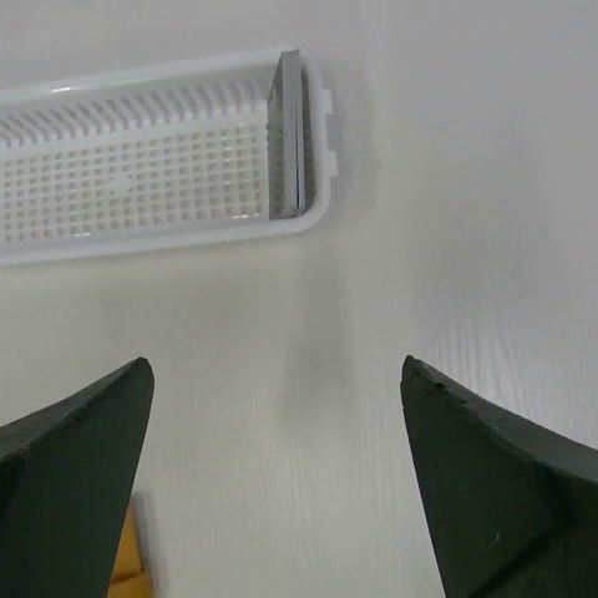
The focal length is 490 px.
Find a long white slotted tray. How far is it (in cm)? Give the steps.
Location: (143, 158)
Opposite edges: (99, 76), (120, 252)
Size in pixels = sqrt((120 - 99)^2 + (252 - 76)^2) = 177 px
Real size: about 10.5 cm
Depth = focal length * real size / size in pixels = 490 * 10.5 / 177 = 29.1 cm
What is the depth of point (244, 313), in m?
0.30
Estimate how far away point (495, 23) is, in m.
0.29
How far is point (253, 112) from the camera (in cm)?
30.6
